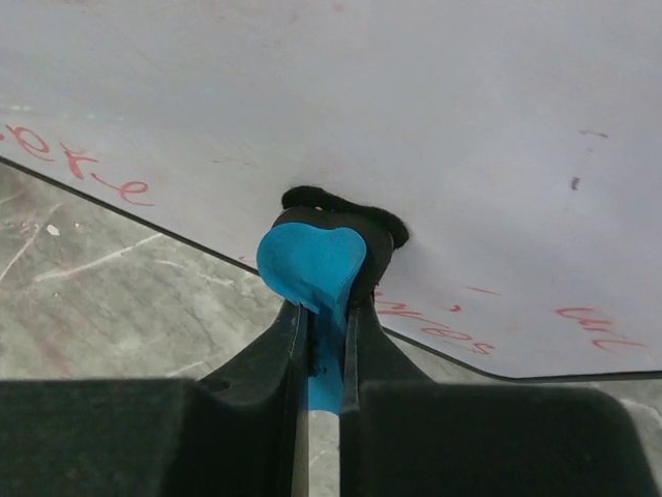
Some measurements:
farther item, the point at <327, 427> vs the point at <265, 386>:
the point at <327, 427>
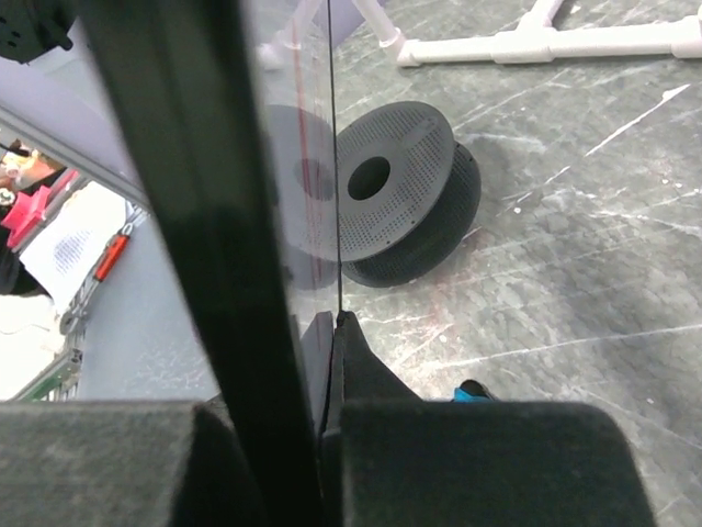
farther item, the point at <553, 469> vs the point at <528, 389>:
the point at <528, 389>
